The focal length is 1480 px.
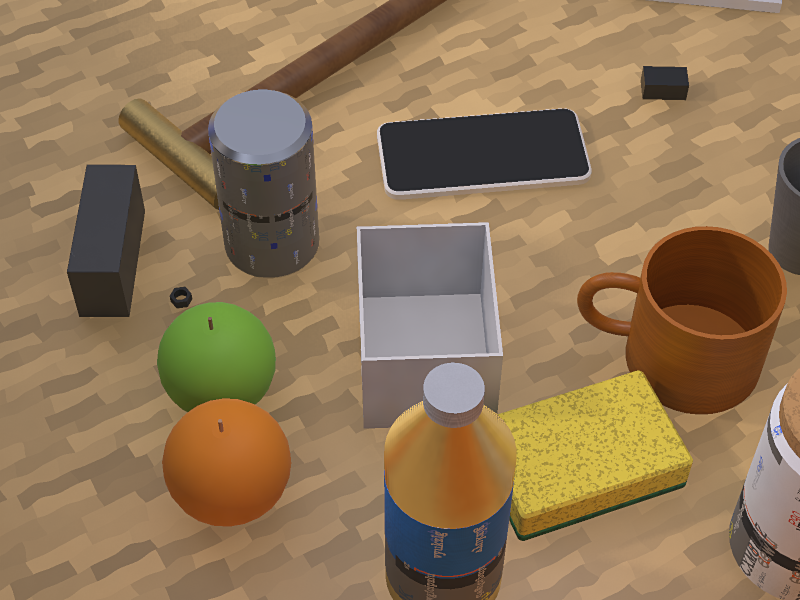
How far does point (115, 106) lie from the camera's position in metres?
1.117

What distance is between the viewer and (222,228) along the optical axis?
1.004m

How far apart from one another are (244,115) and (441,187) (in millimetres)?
177

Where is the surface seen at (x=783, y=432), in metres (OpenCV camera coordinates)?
(0.202, 0.070, 0.778)

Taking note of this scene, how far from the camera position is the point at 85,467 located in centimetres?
92.3

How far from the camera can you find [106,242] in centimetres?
97.2

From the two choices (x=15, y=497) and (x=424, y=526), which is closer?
(x=424, y=526)

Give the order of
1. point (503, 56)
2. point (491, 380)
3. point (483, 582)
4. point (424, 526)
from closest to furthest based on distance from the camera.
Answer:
1. point (424, 526)
2. point (483, 582)
3. point (491, 380)
4. point (503, 56)

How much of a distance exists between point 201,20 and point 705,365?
51.0cm

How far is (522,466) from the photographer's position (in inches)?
35.02

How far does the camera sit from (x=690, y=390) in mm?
929

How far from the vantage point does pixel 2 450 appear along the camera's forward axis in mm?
931

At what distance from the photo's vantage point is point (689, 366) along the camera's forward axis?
911mm

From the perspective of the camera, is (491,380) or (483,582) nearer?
(483,582)

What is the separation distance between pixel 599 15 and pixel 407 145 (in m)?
0.216

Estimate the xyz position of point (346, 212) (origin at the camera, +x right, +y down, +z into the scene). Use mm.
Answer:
(-38, -62, 1053)

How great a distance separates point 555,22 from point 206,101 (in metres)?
0.284
